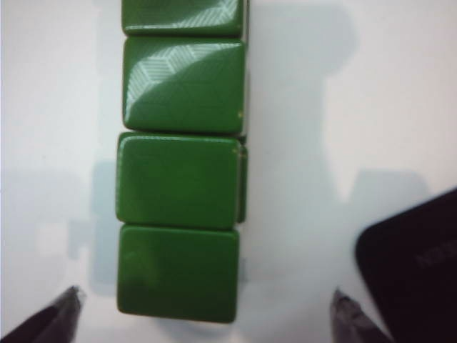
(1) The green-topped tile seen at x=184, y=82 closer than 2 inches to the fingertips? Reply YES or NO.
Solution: NO.
